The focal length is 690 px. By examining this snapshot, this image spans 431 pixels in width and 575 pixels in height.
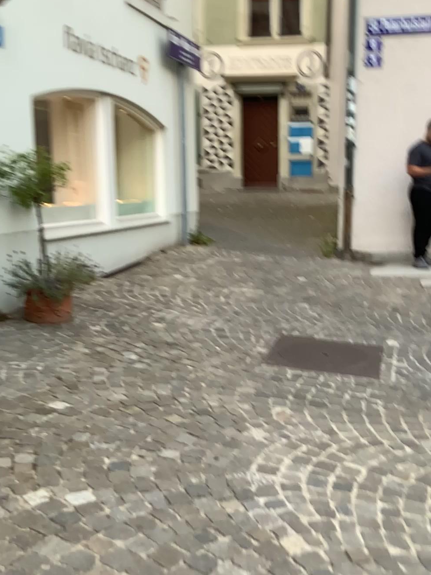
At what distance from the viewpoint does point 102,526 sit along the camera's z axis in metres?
2.58

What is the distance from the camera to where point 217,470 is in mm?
3128

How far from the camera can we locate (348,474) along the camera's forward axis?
319 centimetres

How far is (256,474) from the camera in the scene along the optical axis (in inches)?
123

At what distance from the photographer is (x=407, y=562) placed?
2.51m

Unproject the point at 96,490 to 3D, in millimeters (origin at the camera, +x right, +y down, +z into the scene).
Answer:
(-491, 835, 2847)

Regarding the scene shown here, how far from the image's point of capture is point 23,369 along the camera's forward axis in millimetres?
4392

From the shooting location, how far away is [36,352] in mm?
4771

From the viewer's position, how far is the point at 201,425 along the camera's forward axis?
144 inches

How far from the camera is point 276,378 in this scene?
4.53 meters

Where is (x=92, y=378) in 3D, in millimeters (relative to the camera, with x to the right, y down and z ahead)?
(-753, 564, 4284)
